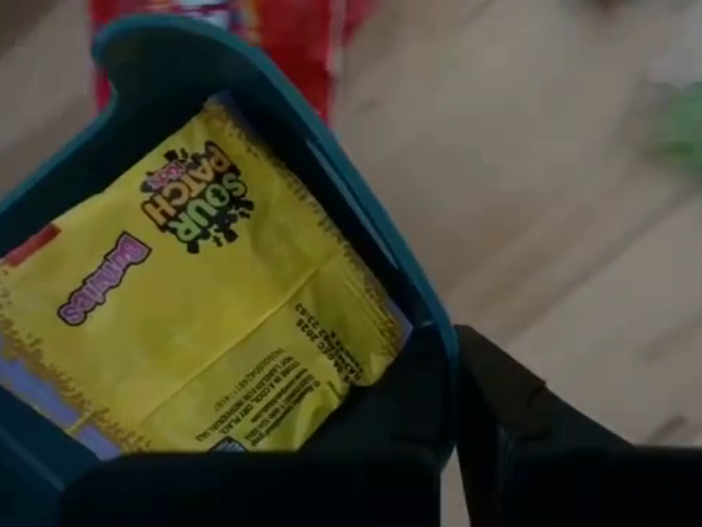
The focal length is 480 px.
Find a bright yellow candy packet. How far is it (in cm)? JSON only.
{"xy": [195, 316], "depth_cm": 9.6}
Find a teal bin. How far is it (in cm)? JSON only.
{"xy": [0, 460], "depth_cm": 13.9}
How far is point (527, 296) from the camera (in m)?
0.152
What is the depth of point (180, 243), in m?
0.094
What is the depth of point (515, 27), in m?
0.138
